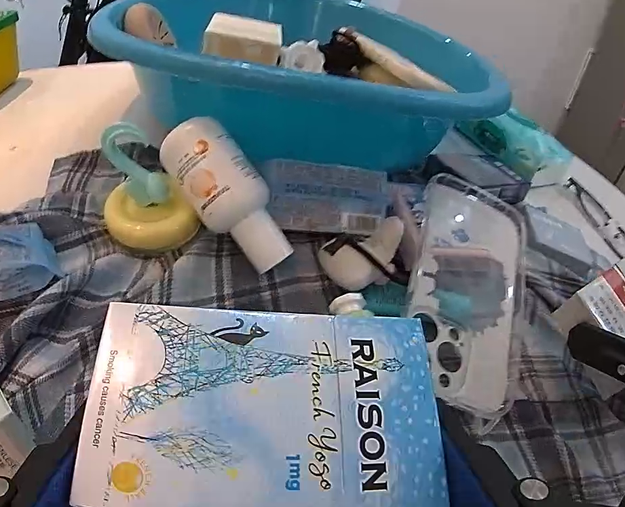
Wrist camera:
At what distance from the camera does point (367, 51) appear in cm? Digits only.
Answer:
33.9
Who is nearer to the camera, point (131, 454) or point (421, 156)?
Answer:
point (131, 454)
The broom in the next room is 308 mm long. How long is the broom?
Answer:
308 mm
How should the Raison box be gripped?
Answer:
Gently by its sides, without crushing it
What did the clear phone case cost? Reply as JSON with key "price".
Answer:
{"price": "can't tell from the photo"}
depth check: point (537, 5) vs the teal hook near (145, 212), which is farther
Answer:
point (537, 5)
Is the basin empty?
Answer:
No, it has items in it
